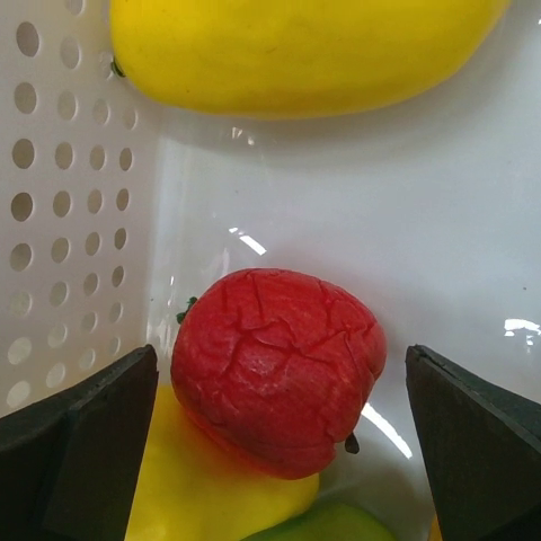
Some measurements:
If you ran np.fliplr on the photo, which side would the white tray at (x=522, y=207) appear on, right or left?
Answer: left
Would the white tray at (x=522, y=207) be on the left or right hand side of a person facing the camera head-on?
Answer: left
